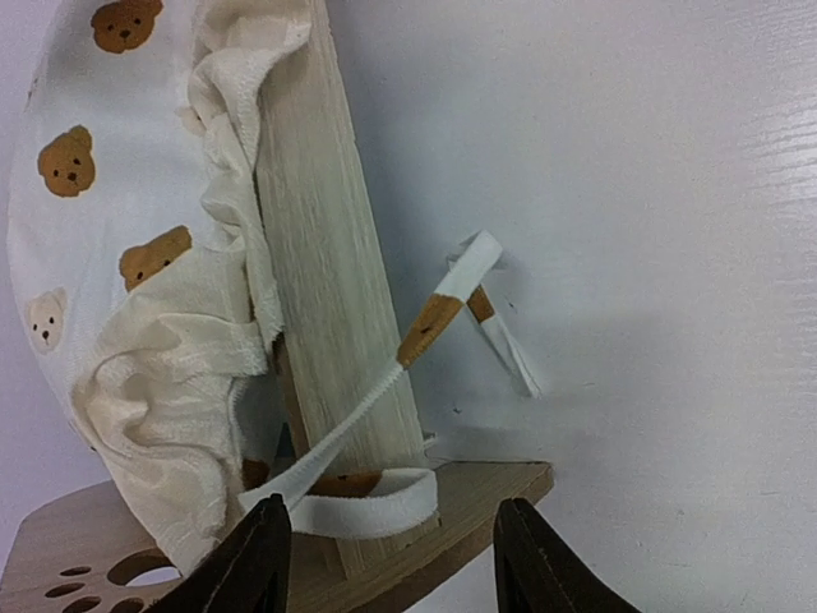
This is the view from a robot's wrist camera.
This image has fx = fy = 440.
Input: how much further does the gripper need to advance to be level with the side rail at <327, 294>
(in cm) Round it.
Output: 8 cm
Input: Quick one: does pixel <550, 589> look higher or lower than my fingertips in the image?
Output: Lower
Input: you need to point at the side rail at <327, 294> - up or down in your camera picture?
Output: Up
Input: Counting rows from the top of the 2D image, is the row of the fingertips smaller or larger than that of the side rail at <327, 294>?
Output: Larger
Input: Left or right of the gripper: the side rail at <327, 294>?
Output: Left
